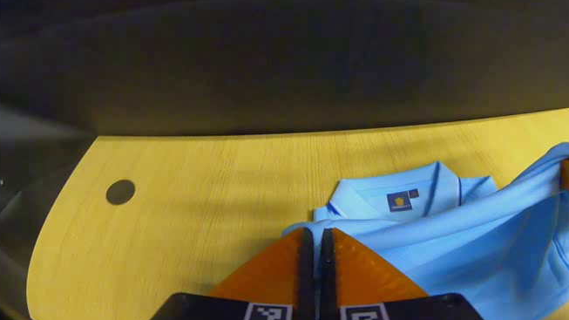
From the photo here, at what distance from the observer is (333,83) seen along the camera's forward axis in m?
0.290

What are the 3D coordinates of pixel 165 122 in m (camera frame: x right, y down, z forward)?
(-0.172, -0.054, 0.375)

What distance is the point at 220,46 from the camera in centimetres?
24.3

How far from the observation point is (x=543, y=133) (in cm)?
32.3

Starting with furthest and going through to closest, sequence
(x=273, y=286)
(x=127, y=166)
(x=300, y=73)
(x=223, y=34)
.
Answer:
(x=127, y=166) → (x=300, y=73) → (x=223, y=34) → (x=273, y=286)

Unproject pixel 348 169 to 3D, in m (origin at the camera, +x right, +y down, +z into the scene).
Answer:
(0.084, 0.016, 0.364)

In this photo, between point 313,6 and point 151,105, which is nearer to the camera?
point 313,6

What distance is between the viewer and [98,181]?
378mm

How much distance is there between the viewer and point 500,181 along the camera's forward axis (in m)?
0.296

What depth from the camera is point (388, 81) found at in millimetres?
286

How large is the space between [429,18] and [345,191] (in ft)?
0.797

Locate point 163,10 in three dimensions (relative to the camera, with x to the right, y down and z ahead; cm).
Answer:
(-11.3, -14.1, 19.6)

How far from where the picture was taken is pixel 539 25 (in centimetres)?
18.5

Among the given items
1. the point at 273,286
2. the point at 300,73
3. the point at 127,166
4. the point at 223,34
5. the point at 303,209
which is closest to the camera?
the point at 273,286

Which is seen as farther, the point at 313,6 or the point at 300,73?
the point at 300,73

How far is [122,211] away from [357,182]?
32.1 centimetres

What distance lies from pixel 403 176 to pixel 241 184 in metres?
0.211

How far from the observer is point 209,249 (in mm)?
295

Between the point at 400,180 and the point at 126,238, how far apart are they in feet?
1.192

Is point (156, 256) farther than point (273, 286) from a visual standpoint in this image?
Yes

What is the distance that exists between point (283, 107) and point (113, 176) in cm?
29.6

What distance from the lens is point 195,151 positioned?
0.414 m

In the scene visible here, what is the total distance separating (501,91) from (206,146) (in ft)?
1.481
